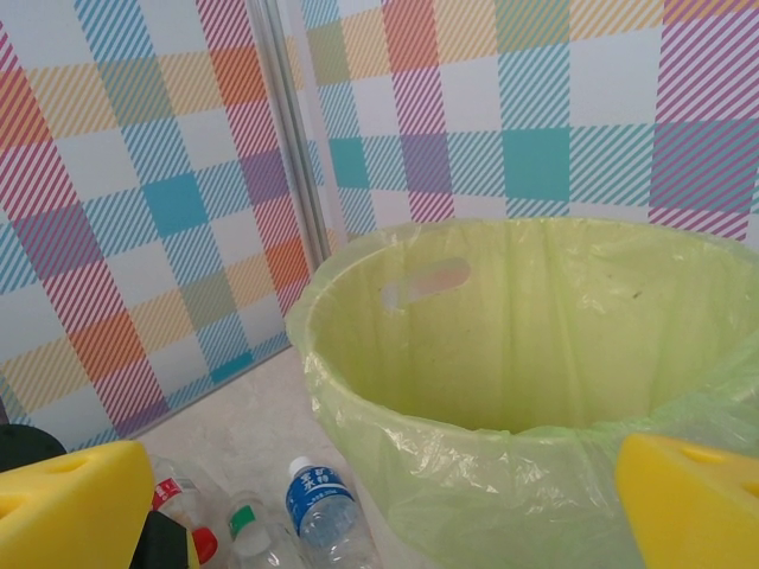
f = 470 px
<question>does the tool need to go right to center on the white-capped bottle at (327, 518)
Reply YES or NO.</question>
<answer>NO</answer>
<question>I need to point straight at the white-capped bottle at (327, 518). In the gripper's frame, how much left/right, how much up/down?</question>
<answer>In the gripper's frame, pointing the fingers straight at the white-capped bottle at (327, 518) calls for a shift of 0.049 m to the left and 0.339 m down.</answer>
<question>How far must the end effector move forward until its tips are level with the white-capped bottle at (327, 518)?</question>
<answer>The axial distance from the jaws to the white-capped bottle at (327, 518) is 0.244 m.</answer>
